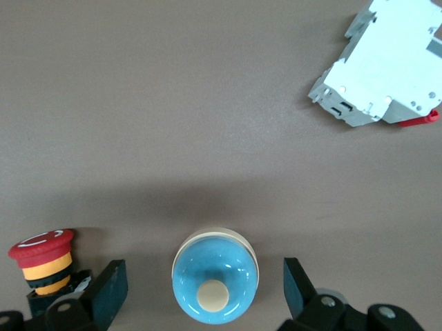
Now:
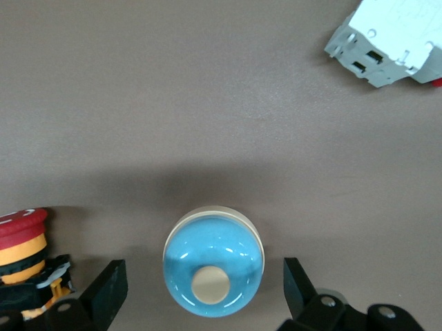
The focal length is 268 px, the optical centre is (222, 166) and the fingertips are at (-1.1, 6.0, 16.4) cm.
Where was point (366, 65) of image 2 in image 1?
[341, 110]
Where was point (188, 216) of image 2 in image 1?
[194, 237]
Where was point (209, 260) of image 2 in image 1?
[211, 274]
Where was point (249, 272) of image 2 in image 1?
[245, 285]
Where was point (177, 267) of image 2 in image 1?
[184, 281]
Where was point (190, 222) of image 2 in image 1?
[195, 242]
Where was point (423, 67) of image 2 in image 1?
[385, 114]
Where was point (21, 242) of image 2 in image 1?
[53, 259]
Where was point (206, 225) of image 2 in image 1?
[209, 245]
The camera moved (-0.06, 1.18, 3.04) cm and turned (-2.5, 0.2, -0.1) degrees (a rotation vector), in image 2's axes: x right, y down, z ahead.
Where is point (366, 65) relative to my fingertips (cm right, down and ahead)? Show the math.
Match in image 1: (341, 110)
Lens distortion: small
With the camera's turn undone = (341, 110) rotated by (2.5, -0.2, 0.1) degrees = (341, 98)
Disparity in y = 98 - 65 = 33 px
Pixels from centre = 98 - 166 = -68 px
Depth = (focal length * move down - pixels from centre * move ahead) / disparity = (268 * 1.18 - (-68) * 3.04) / 33 = (316.24 - (-206.72)) / 33 = 522.96 / 33 = 15.8 cm
Right of the camera ~ 8.6 cm
Down from the camera ~ -6.1 cm
From the fingertips = (right, down, depth) - fingertips = (8.6, -6.1, 15.8) - (-1.1, 6.0, 16.4) = (9.7, -12.1, -0.6) cm
Between the fingers? no
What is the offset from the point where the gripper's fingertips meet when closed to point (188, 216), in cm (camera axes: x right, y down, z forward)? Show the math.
Match in image 1: (194, 237)
Lens distortion: small
With the camera's turn undone = (194, 237) rotated by (2.5, -0.2, 0.1) degrees = (193, 225)
Disparity in y = 225 - 216 = 9 px, too small to triangulate
Estimated depth ~ 16.6 cm
Right of the camera = (x - centre x) * depth / focal length = (188 - 222) * 16.6 / 268 = -2.1 cm
Down from the camera = (y - centre y) * depth / focal length = (216 - 166) * 16.6 / 268 = 3.1 cm
From the fingertips = (right, down, depth) - fingertips = (-2.1, 3.1, 16.6) - (-1.1, 6.0, 16.4) = (-1.0, -2.9, 0.2) cm
Between the fingers? no
